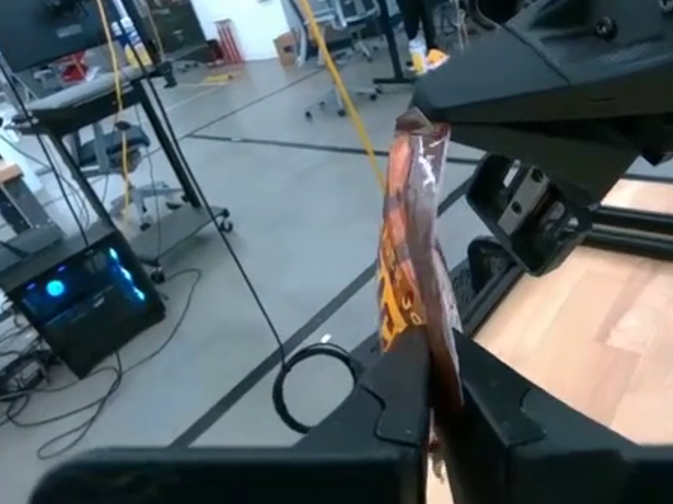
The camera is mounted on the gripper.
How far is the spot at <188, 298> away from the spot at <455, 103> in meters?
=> 2.51 metres
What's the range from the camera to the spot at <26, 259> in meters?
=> 2.19 metres
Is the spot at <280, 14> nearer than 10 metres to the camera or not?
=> Yes
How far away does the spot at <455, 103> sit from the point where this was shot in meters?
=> 0.12 metres
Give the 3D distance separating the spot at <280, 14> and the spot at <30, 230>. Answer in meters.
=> 4.44 metres
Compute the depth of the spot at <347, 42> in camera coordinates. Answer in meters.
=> 5.12 metres
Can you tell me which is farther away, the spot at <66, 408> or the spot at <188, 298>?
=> The spot at <188, 298>
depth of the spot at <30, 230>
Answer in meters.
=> 2.30 metres
